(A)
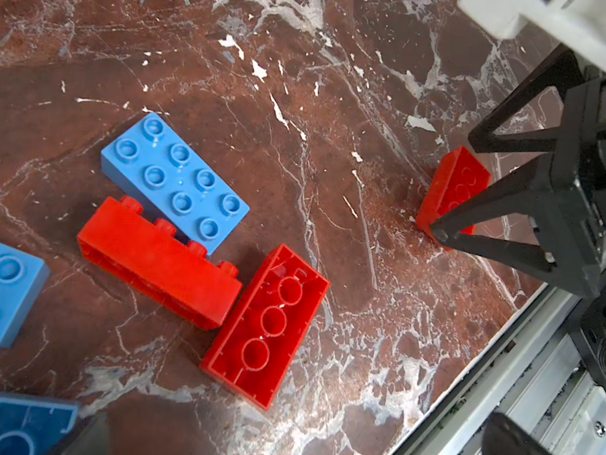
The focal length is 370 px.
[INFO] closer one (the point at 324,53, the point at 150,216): The point at 150,216.
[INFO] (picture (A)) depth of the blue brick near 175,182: 17.3 centimetres.
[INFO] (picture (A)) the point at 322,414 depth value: 19.6 centimetres.
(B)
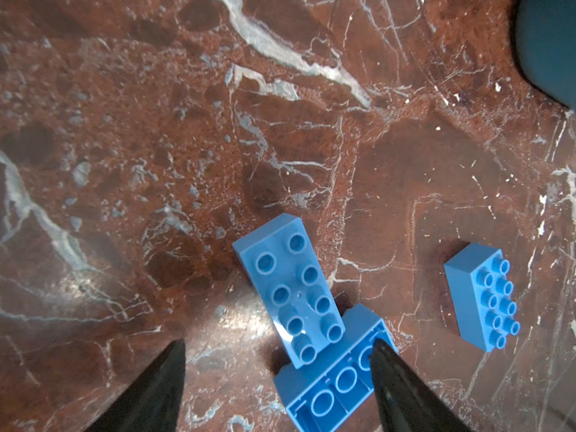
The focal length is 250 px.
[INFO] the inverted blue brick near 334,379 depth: 13.0 centimetres.
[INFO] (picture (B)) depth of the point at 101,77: 9.5 centimetres.
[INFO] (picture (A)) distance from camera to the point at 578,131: 16.4 centimetres.
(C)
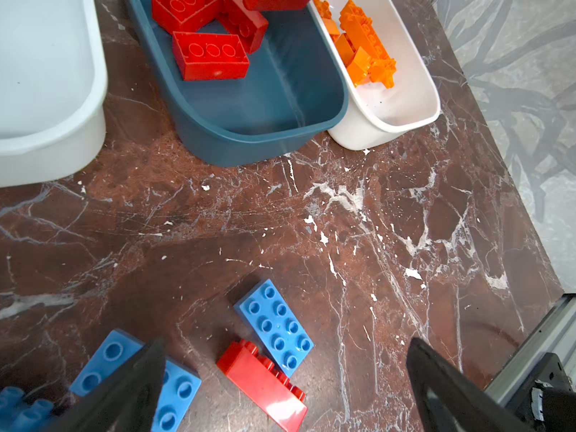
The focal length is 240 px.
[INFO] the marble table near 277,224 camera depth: 23.6 centimetres.
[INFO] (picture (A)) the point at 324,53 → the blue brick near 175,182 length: 15.2 centimetres.
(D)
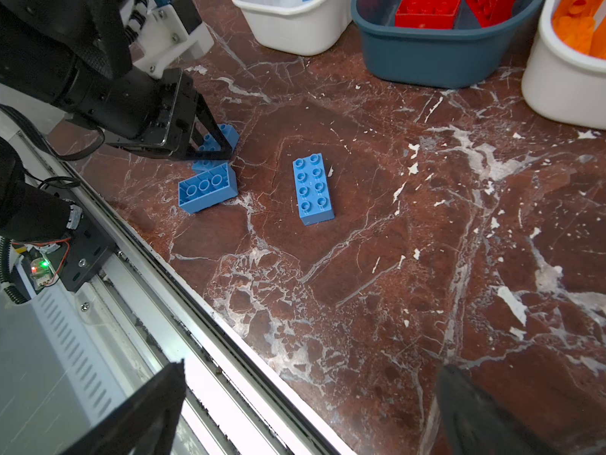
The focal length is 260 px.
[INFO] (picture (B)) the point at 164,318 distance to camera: 11.5 centimetres.
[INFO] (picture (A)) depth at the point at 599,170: 16.1 centimetres.
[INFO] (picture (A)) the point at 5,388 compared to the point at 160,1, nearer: The point at 5,388.
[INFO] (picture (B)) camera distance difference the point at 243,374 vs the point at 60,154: 4.1 centimetres.
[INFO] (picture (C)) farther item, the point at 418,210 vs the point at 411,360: The point at 418,210.
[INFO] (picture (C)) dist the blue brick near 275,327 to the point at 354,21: 35.3 centimetres.
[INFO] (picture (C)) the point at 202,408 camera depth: 17.0 centimetres.
